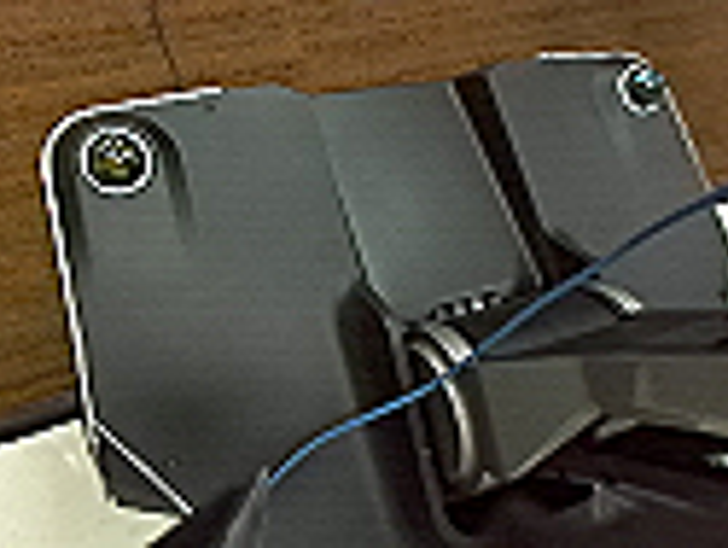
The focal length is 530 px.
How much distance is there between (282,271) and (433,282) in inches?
5.70

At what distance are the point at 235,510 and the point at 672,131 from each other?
0.65m

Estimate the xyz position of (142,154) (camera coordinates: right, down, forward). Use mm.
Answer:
(-172, -93, 405)

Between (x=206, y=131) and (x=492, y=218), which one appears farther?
(x=492, y=218)

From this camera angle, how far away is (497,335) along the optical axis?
332 mm

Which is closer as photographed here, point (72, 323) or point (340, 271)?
point (72, 323)

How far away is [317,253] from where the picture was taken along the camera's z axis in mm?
435

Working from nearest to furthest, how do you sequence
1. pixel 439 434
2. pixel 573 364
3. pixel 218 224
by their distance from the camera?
pixel 573 364
pixel 439 434
pixel 218 224

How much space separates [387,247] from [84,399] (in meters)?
0.27

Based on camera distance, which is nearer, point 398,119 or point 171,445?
point 171,445

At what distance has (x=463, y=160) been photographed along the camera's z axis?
54.4 centimetres

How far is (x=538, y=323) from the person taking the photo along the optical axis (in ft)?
1.18

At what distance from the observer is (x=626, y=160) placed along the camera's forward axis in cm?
56.7

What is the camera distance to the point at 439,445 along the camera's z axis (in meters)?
0.36

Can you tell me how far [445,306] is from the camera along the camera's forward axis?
0.48 meters

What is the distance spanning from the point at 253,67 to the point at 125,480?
450 mm

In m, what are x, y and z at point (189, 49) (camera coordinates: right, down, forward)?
(-0.205, -0.263, 0.611)

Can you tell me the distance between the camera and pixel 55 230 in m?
0.39

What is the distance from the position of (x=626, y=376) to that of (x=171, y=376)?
298mm

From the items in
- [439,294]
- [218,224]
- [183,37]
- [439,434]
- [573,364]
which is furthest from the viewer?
[183,37]

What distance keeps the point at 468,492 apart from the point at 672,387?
0.548 ft

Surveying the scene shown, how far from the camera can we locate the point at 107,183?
0.40 m

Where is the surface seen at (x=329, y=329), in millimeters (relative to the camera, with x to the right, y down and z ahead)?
(-28, 44, 420)
